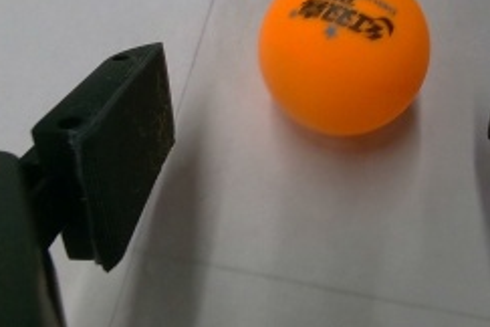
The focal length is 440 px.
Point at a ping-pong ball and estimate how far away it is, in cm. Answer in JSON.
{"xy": [343, 33], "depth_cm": 8.6}
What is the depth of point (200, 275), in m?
0.100
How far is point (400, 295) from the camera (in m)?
0.104
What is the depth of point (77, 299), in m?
0.095
